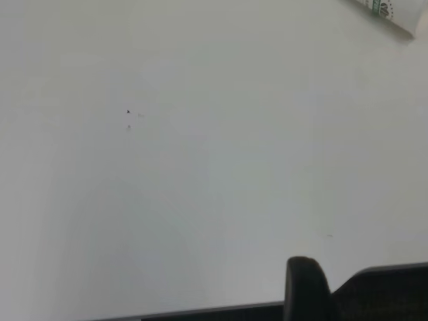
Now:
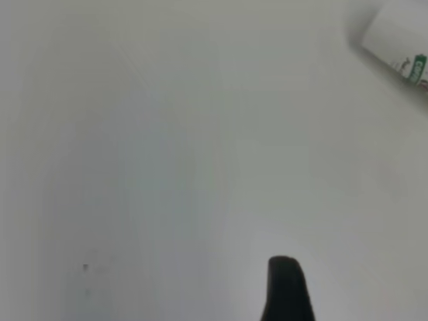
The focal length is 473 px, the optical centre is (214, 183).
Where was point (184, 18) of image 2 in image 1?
out of view
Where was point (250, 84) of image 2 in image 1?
[261, 11]
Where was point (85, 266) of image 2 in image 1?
[127, 115]
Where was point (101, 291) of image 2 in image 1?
[138, 132]
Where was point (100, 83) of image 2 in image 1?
[149, 3]
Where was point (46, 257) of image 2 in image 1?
[99, 107]
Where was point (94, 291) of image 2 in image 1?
[133, 132]
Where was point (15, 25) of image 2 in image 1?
out of view
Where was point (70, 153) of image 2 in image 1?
[123, 44]
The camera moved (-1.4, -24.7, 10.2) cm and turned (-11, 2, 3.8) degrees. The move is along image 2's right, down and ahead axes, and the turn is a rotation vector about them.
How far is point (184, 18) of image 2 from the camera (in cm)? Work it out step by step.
Same point in image 1: out of view, so can't triangulate
Depth ≈ 49.0 cm
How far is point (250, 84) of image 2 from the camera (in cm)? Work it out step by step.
Same point in image 1: (261, 11)
Lens distortion: small
Without the rotation = (261, 11) rotated by (11, -2, -3.8) degrees = (232, -103)
Disparity in y = -103 - 84 = -187 px
Pixels from centre = -103 - 183 = -286 px
Depth = (focal length * move down - pixels from centre * move ahead) / disparity = (473 * (-24.7) - (-286) * 10.2) / (-187) = (-11683.1 - (-2917.2)) / (-187) = -8765.9 / (-187) = 46.9 cm
